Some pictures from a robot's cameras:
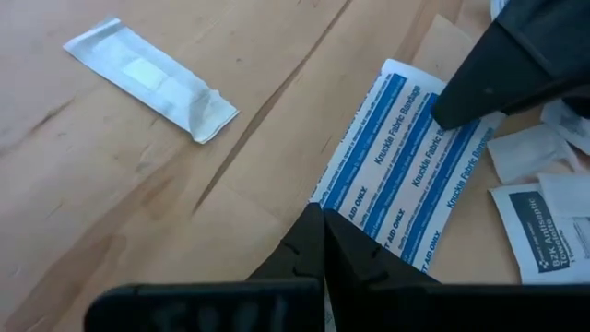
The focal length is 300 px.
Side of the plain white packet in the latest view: left.
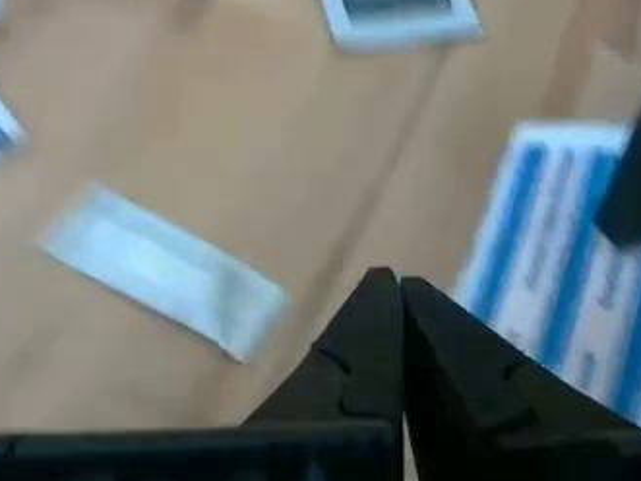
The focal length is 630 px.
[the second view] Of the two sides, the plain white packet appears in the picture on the left.
